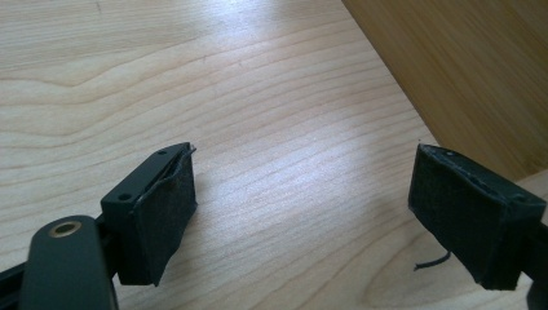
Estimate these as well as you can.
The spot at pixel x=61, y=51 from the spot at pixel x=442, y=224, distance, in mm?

170 millimetres

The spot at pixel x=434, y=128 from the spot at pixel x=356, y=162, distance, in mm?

40 millimetres

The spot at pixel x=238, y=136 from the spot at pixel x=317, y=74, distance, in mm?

51 millimetres

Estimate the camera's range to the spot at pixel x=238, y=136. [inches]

4.6 inches

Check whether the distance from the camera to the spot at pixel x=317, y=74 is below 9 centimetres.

no

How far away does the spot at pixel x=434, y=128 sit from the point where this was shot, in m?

0.123 metres

